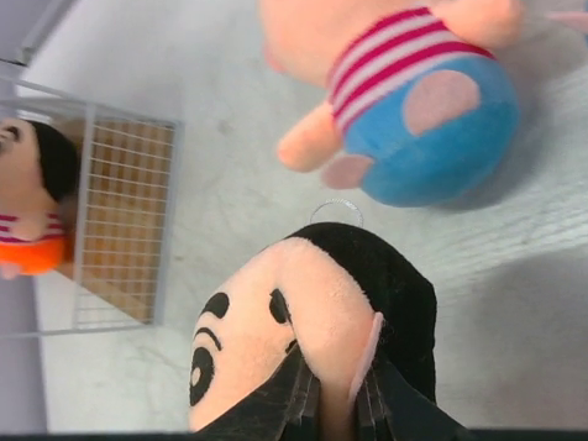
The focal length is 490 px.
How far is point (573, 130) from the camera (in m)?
0.228
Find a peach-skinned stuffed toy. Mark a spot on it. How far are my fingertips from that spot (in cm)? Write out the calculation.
Where the fingertips would meet: pixel (331, 347), depth ≈ 14.9 cm
Peach-skinned stuffed toy: pixel (26, 163), depth ≈ 50.1 cm
Forward = object depth - fingertip depth = 50.1 - 14.9 = 35.2 cm
Right of the fingertips ≈ -32.4 cm
Down from the fingertips ≈ -14.6 cm
Total distance = sqrt(forward^2 + right^2 + down^2) = sqrt(35.2^2 + (-32.4)^2 + (-14.6)^2) = 50.0 cm
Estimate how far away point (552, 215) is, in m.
0.235
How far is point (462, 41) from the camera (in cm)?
20.1
